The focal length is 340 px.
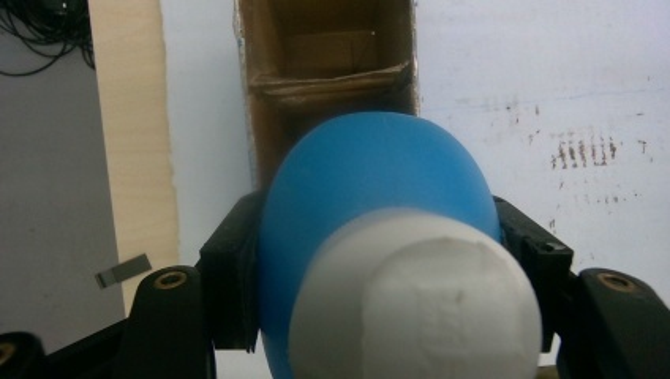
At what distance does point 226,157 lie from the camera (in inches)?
15.01

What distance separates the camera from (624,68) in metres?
0.369

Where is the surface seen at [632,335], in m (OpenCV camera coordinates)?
(0.049, 0.024, 0.056)

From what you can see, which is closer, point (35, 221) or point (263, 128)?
point (263, 128)

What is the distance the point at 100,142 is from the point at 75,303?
0.519 m

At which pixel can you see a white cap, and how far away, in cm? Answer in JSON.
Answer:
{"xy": [414, 305], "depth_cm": 5.1}

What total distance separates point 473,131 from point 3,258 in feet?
4.652

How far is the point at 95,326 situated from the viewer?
1.085 metres

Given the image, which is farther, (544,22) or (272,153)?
(544,22)

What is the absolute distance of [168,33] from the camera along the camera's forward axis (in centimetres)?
37.6

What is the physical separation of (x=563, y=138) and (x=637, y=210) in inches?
4.62

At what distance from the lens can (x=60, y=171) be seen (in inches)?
41.74

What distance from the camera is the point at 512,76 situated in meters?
0.370

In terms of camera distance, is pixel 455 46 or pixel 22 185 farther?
pixel 22 185

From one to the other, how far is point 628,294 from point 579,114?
0.386 meters

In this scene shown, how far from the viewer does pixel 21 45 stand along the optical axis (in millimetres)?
1045

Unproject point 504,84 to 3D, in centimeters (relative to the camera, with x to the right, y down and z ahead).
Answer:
(18.4, -11.5, 37.0)

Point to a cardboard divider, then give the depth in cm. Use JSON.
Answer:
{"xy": [332, 81], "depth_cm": 22.8}

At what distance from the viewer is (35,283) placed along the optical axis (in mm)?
1079
